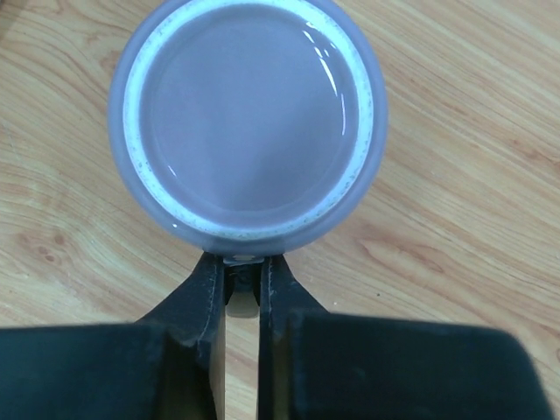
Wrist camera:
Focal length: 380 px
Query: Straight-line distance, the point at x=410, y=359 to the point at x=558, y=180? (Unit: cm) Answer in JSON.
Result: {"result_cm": 22.2}
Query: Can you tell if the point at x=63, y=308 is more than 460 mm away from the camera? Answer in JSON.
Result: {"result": false}
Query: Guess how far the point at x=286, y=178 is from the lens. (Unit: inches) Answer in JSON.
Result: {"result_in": 4.4}
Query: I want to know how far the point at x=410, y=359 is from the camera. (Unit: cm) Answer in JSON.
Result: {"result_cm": 3.3}
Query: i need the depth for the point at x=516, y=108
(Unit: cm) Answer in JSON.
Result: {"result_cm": 20.2}
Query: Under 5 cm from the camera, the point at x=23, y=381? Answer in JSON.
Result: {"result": true}
